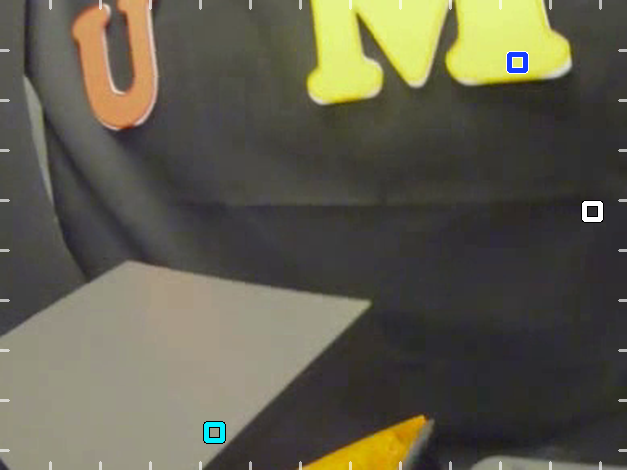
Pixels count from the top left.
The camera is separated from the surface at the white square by 56.7 centimetres.
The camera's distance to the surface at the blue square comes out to 52.5 centimetres.
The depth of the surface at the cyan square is 32.6 centimetres.
